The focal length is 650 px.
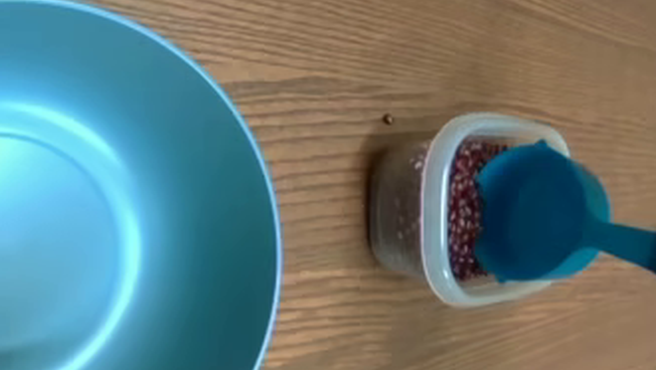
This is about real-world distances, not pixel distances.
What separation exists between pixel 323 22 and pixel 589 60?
0.362m

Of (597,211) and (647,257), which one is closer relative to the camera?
(647,257)

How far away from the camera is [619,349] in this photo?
2.364 feet

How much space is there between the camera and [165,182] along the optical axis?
0.872ft

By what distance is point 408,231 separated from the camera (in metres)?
0.393

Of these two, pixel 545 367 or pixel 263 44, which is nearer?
pixel 263 44

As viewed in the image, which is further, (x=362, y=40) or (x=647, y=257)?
(x=362, y=40)

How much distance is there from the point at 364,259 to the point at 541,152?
0.133 m

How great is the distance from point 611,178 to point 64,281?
598mm

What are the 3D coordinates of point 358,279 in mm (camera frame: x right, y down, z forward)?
(21, 63, 428)

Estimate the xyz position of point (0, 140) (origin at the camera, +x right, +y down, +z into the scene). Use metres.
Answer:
(-0.122, -0.016, 0.241)

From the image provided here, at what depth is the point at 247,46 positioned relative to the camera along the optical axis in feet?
1.194

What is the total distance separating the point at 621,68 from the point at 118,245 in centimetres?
60.9

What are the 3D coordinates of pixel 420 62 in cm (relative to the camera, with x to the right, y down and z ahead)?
(6.6, -8.7, 46.7)

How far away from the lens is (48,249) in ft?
0.834

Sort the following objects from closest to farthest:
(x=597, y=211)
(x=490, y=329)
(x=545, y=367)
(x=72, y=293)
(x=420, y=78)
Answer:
(x=72, y=293), (x=597, y=211), (x=420, y=78), (x=490, y=329), (x=545, y=367)

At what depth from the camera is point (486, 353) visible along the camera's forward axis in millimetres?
533

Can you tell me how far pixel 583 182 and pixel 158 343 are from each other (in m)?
0.264

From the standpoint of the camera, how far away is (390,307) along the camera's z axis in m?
0.451

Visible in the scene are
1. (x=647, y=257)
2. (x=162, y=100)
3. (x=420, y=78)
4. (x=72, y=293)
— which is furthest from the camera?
(x=420, y=78)

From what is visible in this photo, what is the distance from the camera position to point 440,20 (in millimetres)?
482

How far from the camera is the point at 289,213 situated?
386mm

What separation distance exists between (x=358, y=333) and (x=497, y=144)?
0.156 metres
